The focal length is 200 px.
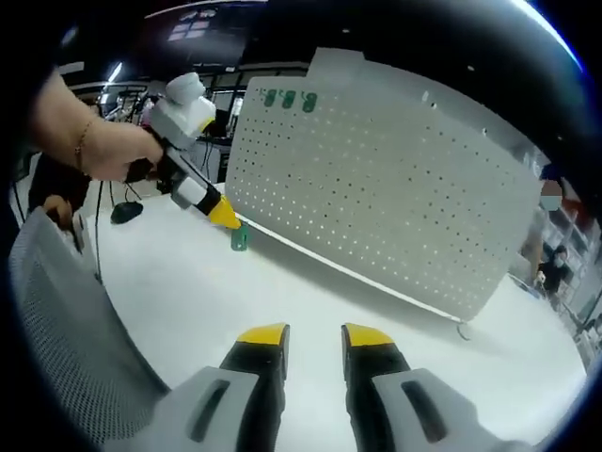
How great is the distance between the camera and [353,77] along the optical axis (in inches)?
85.84

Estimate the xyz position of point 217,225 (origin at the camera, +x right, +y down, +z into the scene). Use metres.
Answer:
(-0.231, -0.014, 0.445)

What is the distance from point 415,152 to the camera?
297mm

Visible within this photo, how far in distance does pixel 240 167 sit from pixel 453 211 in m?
0.484

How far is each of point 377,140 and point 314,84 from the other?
17.7cm

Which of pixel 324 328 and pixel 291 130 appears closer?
pixel 324 328

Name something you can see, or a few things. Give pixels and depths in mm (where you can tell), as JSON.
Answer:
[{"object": "upright white pegboard", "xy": [376, 188], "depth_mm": 347}, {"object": "hook assembly", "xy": [240, 235]}, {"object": "broad white counter", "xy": [310, 311], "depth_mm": 298}]

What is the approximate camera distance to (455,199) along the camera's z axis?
289mm

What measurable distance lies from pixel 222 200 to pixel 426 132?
339 millimetres

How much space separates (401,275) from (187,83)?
1.511 feet

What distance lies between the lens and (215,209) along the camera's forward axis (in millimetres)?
205

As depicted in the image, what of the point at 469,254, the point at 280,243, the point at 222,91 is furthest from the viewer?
the point at 222,91

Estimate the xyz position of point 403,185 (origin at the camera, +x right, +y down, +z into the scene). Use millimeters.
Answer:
(162, -82, 325)

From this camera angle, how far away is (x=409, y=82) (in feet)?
6.543

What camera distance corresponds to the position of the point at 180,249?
0.324 metres

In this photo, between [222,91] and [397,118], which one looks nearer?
[397,118]

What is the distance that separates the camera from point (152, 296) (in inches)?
8.32

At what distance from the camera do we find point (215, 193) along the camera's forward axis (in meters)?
0.201
